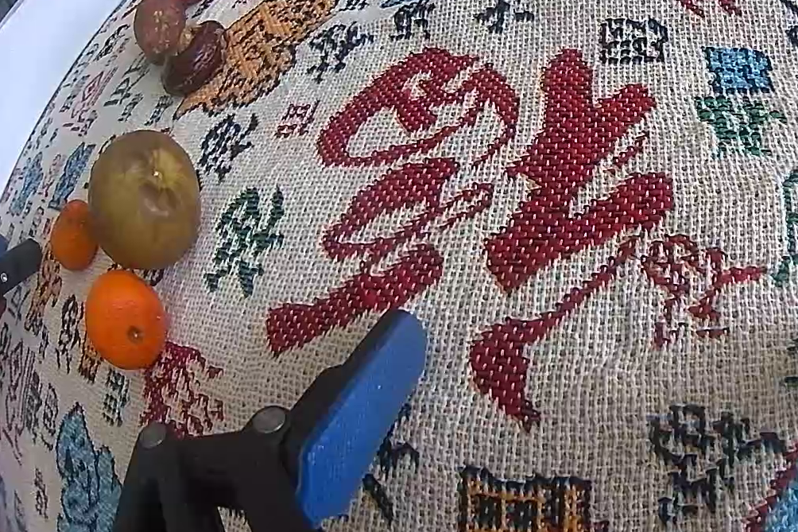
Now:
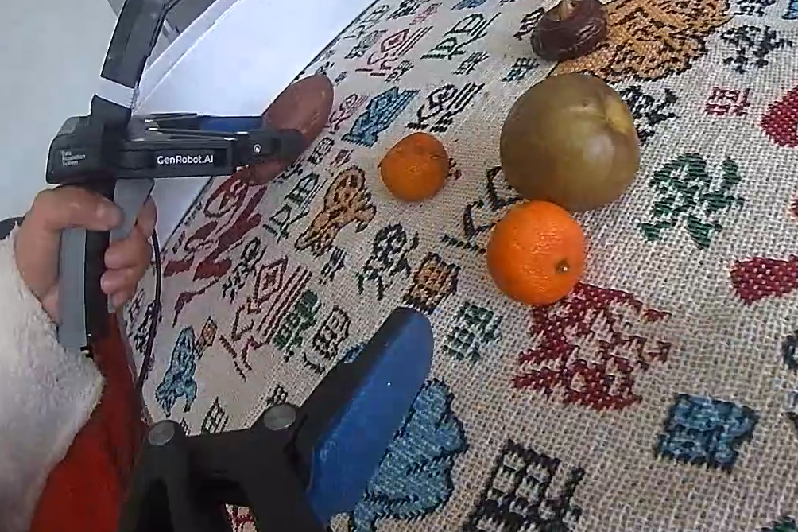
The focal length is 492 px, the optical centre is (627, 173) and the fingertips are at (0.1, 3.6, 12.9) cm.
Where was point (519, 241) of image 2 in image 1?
[97, 315]
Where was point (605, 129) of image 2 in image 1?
[145, 189]
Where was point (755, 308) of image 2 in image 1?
[280, 361]
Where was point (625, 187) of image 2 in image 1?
[194, 236]
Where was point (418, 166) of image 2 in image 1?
[70, 236]
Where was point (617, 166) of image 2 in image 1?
[161, 225]
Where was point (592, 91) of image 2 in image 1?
[134, 153]
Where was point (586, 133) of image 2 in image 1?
[129, 199]
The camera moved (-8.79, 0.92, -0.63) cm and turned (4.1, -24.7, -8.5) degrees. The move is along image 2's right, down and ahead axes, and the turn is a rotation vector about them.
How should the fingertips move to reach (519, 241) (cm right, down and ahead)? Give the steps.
Same point in image 1: (97, 315)
Lens distortion: too large to triangulate
Depth by eye ~ 13.8 cm
Right of the camera = (x - centre x) * depth / focal length = (519 - 627) * 13.8 / 492 = -3.0 cm
Down from the camera = (y - centre y) * depth / focal length = (241 - 173) * 13.8 / 492 = 1.9 cm
Offset = (right, down, depth) - fingertips = (-3.0, 1.9, 13.8) - (0.1, 3.6, 12.9) = (-3.1, -1.7, 0.9) cm
Between the fingers? maybe
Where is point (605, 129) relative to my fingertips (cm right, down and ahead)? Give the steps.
Same point in image 1: (145, 189)
Lens distortion: too large to triangulate
Depth by eye ~ 15.6 cm
Right of the camera = (x - centre x) * depth / focal length = (605 - 627) * 15.6 / 492 = -0.7 cm
Down from the camera = (y - centre y) * depth / focal length = (129 - 173) * 15.6 / 492 = -1.4 cm
Offset = (right, down, depth) - fingertips = (-0.7, -1.4, 15.6) - (0.1, 3.6, 12.9) = (-0.8, -5.0, 2.7) cm
Between the fingers? no
